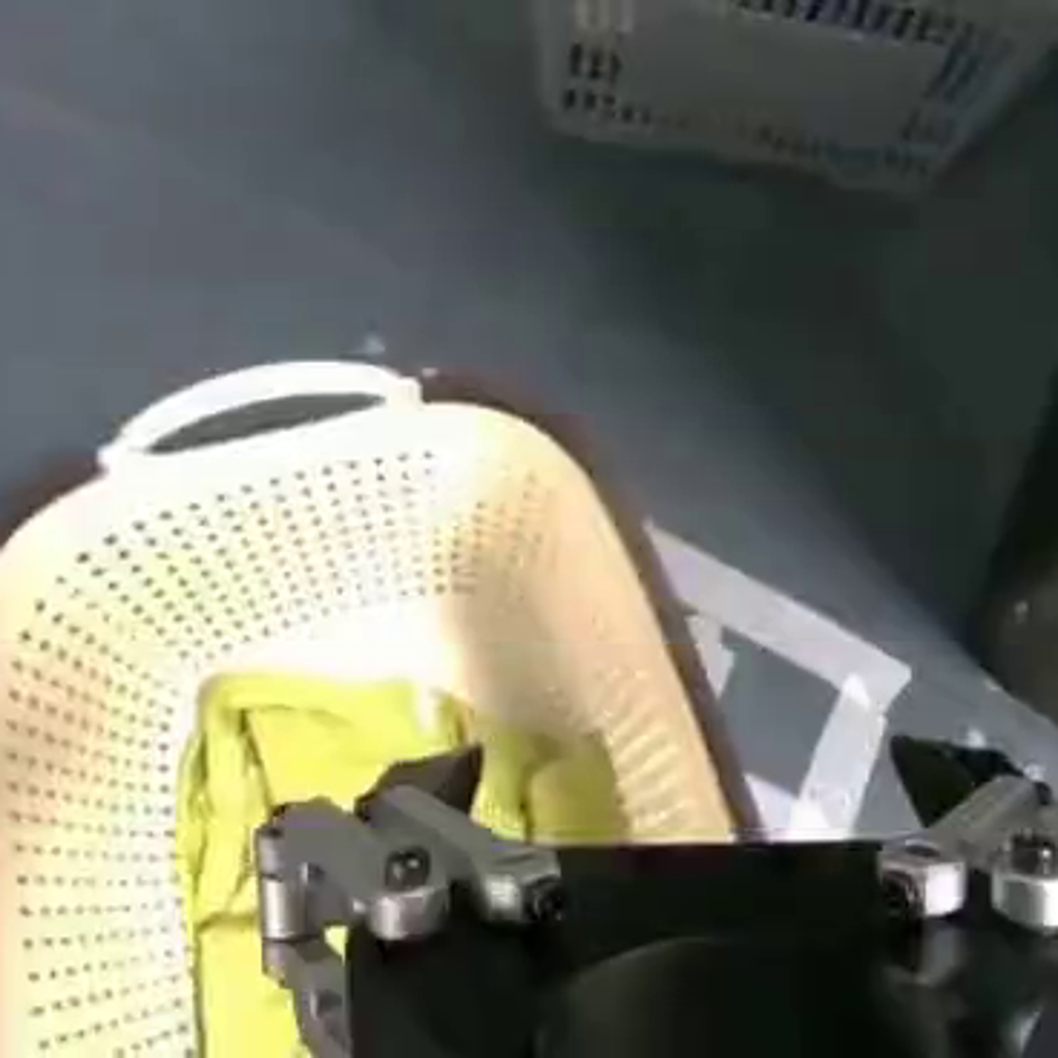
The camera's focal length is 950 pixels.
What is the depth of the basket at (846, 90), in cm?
78.9
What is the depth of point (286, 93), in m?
0.827
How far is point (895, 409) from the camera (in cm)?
78.2
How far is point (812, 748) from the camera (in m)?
0.654
